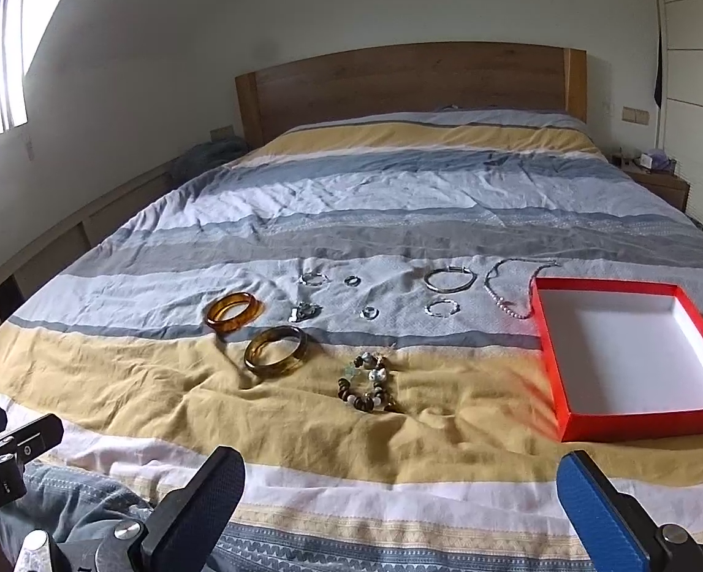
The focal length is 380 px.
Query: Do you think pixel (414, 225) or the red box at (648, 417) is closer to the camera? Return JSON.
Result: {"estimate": "red box at (648, 417)"}
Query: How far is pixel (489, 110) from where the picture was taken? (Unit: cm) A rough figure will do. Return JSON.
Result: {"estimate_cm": 153}
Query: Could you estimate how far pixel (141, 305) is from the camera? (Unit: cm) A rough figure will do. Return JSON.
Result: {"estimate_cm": 59}
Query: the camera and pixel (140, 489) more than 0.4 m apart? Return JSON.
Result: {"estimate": false}
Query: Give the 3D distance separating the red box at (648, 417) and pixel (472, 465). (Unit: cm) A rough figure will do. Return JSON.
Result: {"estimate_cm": 15}
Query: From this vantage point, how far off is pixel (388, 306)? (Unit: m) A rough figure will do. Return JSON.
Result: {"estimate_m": 0.46}
